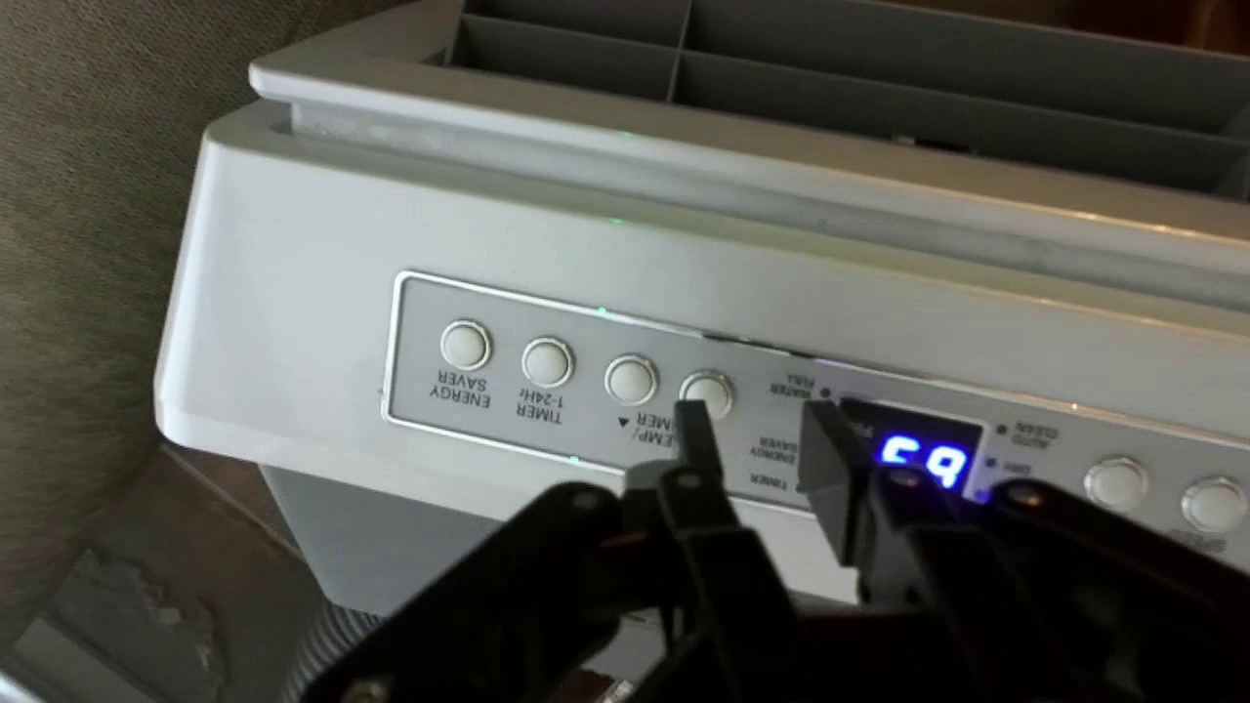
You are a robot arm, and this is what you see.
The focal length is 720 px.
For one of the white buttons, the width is 0.015 metres.
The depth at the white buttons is 0.211 metres.
